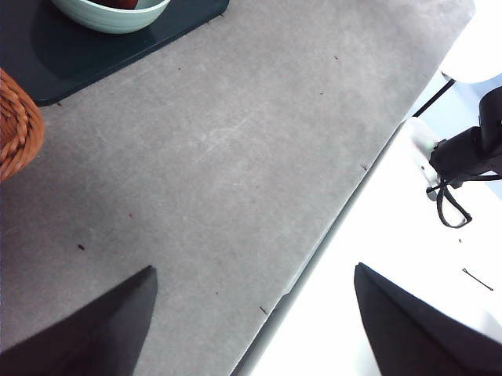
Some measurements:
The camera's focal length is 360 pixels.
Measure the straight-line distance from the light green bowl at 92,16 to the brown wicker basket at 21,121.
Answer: It comes to 12.0cm.
